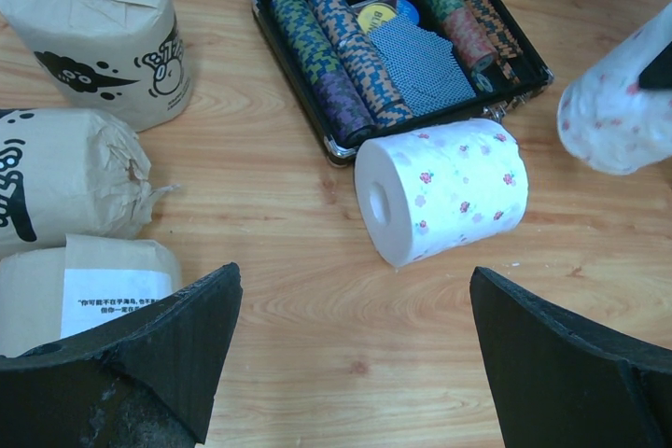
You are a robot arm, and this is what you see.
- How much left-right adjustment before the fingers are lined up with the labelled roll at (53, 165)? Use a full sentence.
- Relative to the jaws, the side-to-side position of the labelled roll at (53, 165) is 18.9 cm to the left.
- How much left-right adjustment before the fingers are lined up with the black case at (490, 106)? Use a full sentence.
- Relative to the jaws, the side-to-side position of the black case at (490, 106) is 14.5 cm to the right.
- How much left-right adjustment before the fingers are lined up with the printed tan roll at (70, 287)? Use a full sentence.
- Relative to the jaws, the side-to-side position of the printed tan roll at (70, 287) is 15.7 cm to the left.
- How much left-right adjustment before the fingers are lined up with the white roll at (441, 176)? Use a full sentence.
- Relative to the jaws, the side-to-side position of the white roll at (441, 176) is 6.4 cm to the right.
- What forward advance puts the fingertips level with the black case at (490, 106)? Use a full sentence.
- The approach depth from the fingertips to the black case at (490, 106) is about 30.0 cm.
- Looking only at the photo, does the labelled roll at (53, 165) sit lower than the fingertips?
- No.
